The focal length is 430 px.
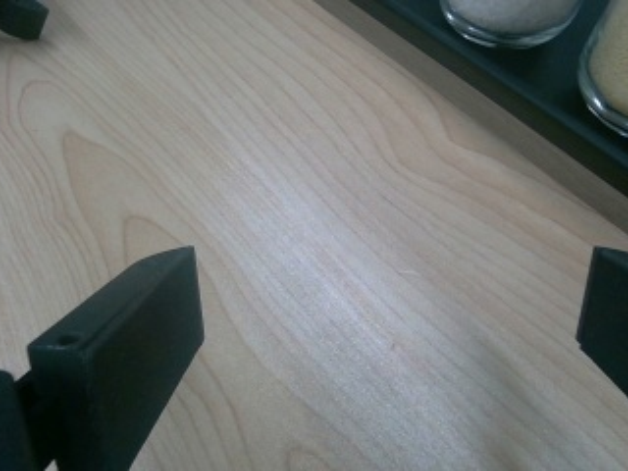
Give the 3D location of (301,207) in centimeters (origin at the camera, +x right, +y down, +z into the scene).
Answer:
(-0.4, -0.9, 14.2)

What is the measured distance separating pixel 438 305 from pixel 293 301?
0.137ft

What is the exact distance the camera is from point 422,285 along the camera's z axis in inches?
4.87

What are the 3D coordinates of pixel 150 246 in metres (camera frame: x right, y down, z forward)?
(-0.050, 0.003, 0.137)

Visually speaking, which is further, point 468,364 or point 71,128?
point 71,128

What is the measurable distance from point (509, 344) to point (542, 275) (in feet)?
0.084

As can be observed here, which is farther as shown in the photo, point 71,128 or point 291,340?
point 71,128

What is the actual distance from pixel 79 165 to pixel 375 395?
12.8 cm

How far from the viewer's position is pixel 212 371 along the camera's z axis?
0.115m

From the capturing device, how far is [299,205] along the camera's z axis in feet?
0.467

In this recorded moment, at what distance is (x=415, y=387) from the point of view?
10.8 cm

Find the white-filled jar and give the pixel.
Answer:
[505,16]

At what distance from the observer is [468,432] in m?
0.102

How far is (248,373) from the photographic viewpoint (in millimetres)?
114

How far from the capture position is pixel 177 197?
0.482 feet

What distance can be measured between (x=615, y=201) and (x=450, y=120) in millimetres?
64

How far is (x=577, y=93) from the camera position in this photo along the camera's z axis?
14.1 centimetres

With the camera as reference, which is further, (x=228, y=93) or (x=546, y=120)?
(x=228, y=93)
